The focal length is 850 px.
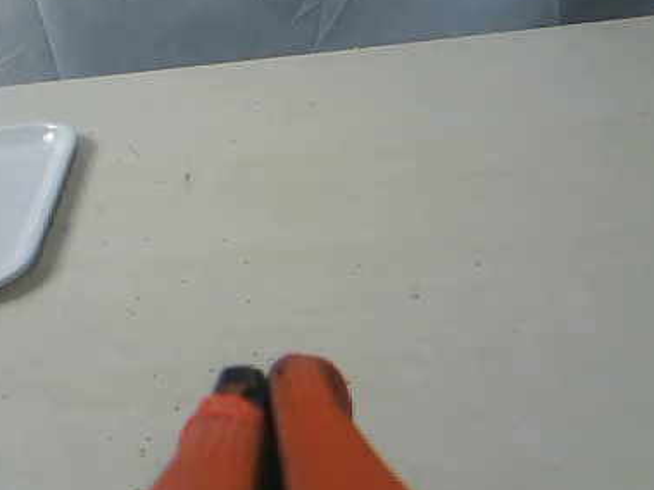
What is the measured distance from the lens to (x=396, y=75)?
0.60m

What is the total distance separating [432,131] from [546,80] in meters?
0.10

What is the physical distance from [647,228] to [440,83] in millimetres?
196

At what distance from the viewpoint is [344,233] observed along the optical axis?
44.8cm

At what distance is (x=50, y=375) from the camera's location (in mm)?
376

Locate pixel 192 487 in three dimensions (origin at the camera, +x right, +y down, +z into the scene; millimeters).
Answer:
(-13, 24, 86)

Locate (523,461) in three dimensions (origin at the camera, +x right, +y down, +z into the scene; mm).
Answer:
(73, 81, 333)

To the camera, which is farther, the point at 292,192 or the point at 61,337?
the point at 292,192

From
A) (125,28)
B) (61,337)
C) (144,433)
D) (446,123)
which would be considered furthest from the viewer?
(125,28)

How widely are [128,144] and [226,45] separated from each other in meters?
0.21

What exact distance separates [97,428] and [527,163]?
278 millimetres

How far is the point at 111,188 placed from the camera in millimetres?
503

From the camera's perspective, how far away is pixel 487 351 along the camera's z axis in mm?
376

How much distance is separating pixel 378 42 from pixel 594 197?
322mm

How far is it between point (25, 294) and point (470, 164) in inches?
10.08

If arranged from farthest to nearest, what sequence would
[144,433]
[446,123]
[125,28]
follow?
1. [125,28]
2. [446,123]
3. [144,433]

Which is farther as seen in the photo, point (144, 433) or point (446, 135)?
point (446, 135)

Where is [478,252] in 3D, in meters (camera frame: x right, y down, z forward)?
(0.075, 0.004, 0.428)

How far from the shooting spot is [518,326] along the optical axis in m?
0.39

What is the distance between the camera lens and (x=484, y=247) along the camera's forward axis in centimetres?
43.0

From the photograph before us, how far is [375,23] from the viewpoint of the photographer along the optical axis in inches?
28.29

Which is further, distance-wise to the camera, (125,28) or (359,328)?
(125,28)

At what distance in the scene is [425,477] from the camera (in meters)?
0.33
